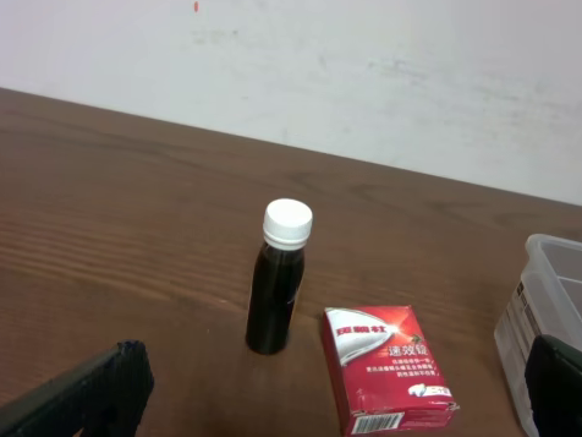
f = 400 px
- What's the distance from my viewpoint to the bottle? Roughly is fine. Tell me briefly.
- Depth: 25 cm.
- distance camera the white cap
Roughly is fine. Tell me briefly.
- Depth: 24 cm.
- Is the bottle more than 7 cm wide, edge to edge? Reply YES or NO.
- NO
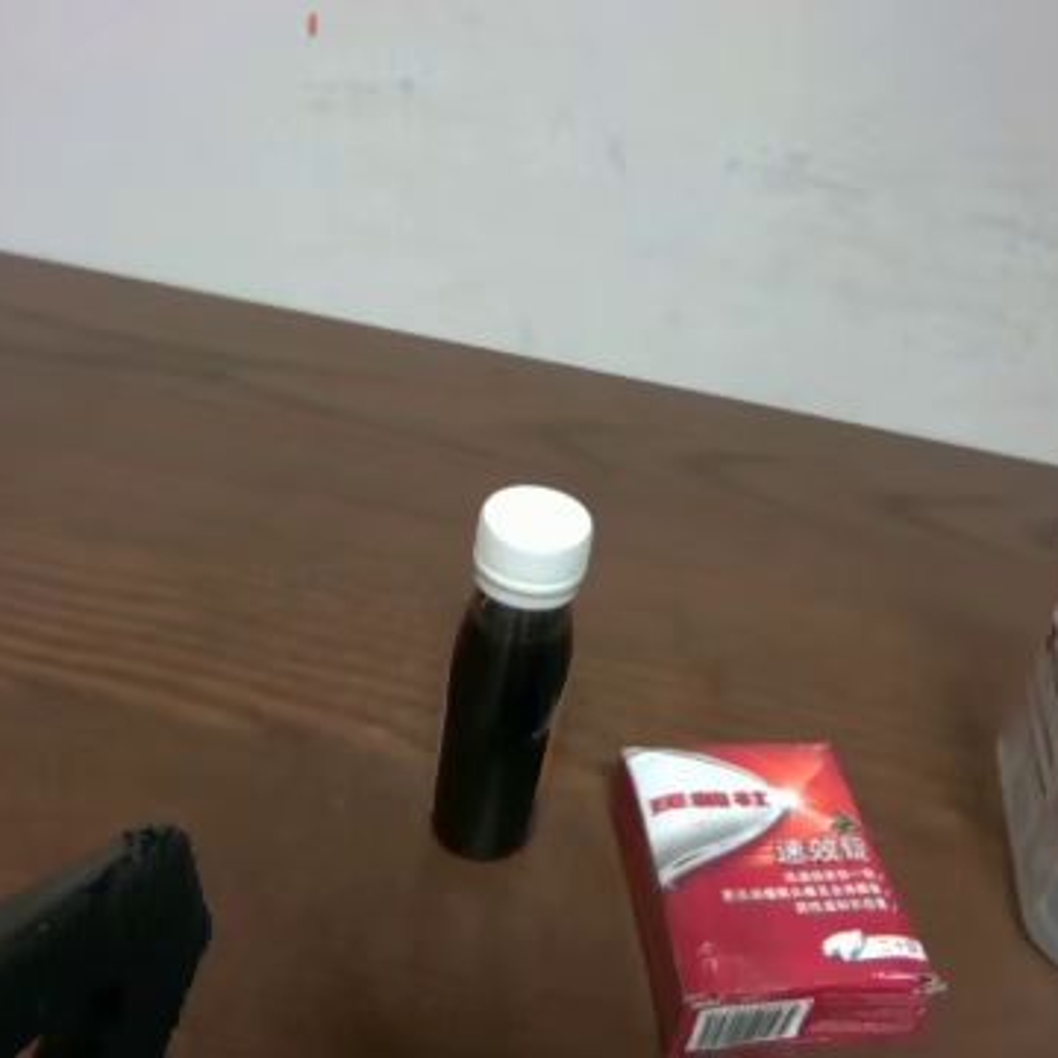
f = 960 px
- What's the distance from my viewpoint to the red carton? Roughly is fine. Tell me briefly.
- Depth: 24 cm.
- distance camera the bottle
Roughly is fine. Tell me briefly.
- Depth: 25 cm.
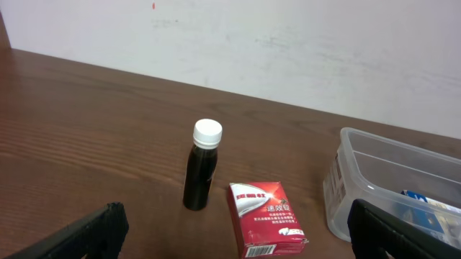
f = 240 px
- What's the distance from my viewpoint to the dark bottle? Roughly is fine. Tell me briefly.
- Depth: 25 cm.
- distance camera the red carton
Roughly is fine. Tell me briefly.
- Depth: 24 cm.
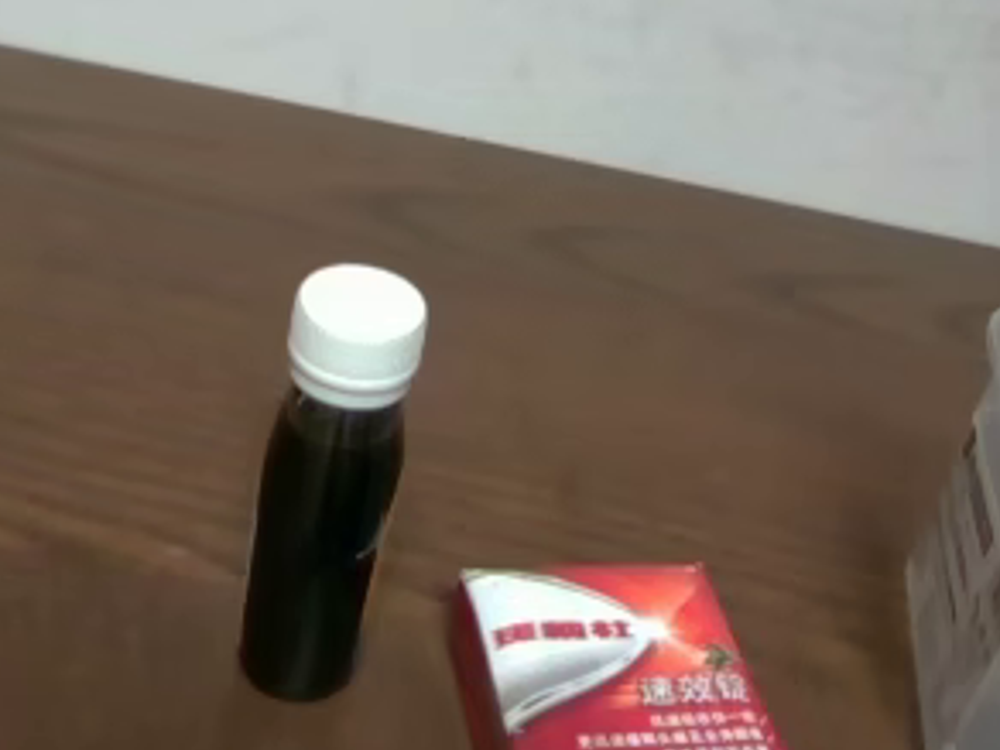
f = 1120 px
- What's the distance from my viewpoint to the dark bottle? Roughly is fine. Tell me briefly.
- Depth: 25 cm.
